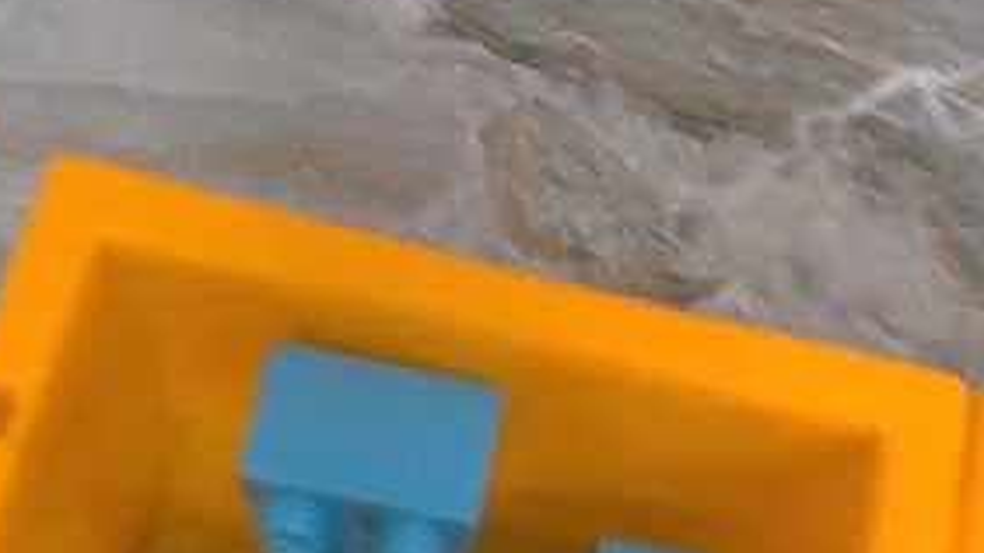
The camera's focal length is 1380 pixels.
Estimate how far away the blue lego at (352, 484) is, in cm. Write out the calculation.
Actual size: about 3.1 cm
Edge pixels: (244, 461), (481, 512)
Size in pixels = sqrt((481 - 244)^2 + (512 - 461)^2) = 242 px
Distance = focal length * actual size / size in pixels = 1380 * 3.1 / 242 = 17.7 cm
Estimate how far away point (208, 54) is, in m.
0.269
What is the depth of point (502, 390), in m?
0.181
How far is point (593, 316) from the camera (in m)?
0.171
